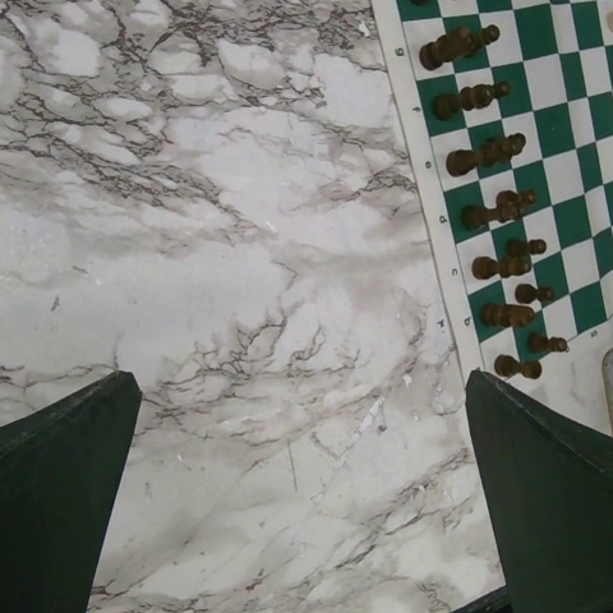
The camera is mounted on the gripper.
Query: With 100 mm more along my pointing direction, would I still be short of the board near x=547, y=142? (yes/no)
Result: Yes
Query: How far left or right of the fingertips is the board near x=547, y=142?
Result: 181 mm right
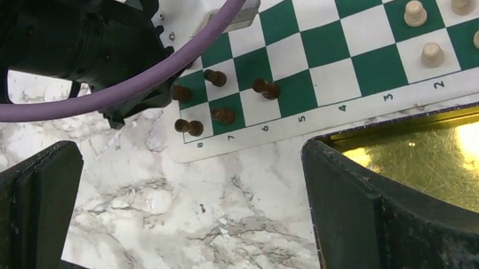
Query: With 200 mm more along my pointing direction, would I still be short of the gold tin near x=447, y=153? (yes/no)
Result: No
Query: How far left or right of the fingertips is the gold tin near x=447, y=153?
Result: 187 mm right
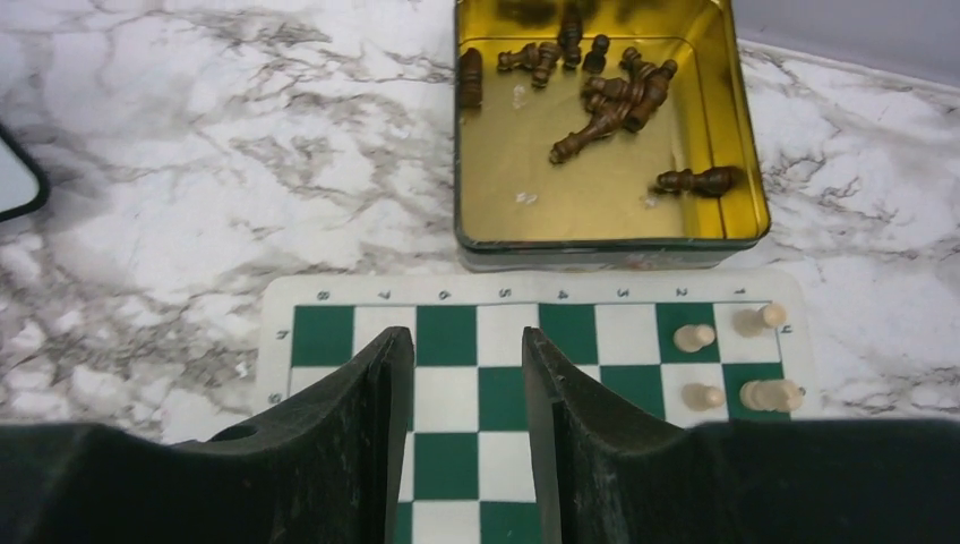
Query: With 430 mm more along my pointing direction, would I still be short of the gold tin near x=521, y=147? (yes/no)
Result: No
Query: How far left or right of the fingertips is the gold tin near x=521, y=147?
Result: 31 mm right
